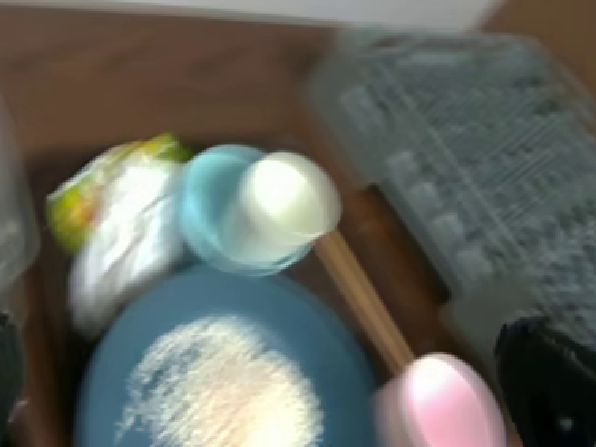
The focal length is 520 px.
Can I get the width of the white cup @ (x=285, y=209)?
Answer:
7.0 cm
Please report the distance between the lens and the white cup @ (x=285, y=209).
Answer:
41.3 cm
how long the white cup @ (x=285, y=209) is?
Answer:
10.0 cm
